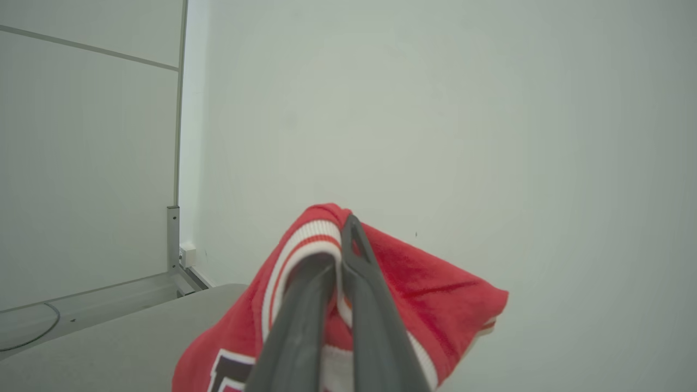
front-most of pixel 462,84, pixel 69,93 - Pixel 462,84
lens-to-pixel 75,34 distance - 711 mm
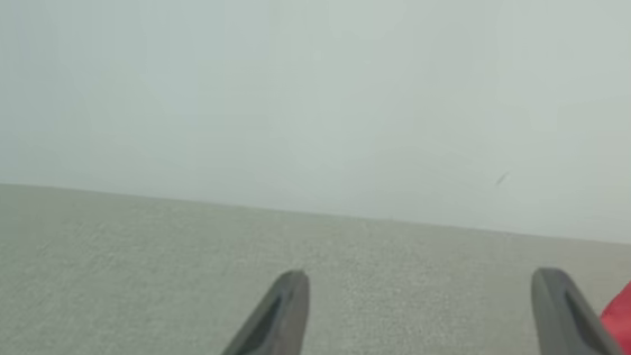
front-most of pixel 228,57, pixel 407,345 - Pixel 407,345
lens-to-pixel 24,210 distance - 410 mm
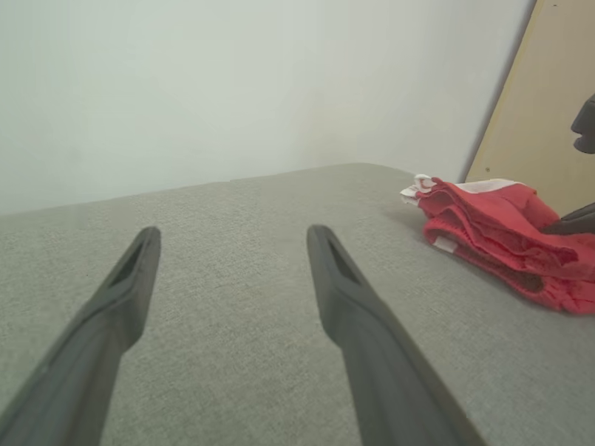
front-most of pixel 40,58, pixel 503,385 - Pixel 503,385
lens-to-pixel 182,115 distance - 517 mm
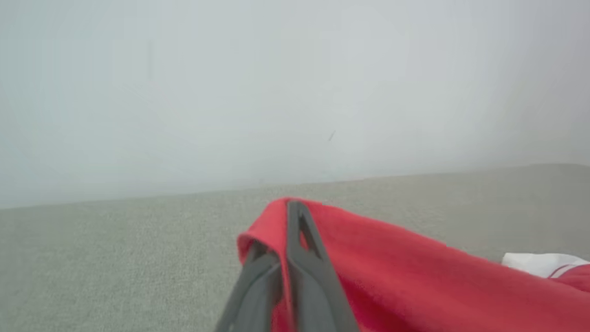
front-most of pixel 189,265, pixel 300,129 - Pixel 189,265
lens-to-pixel 244,100 distance - 477 mm
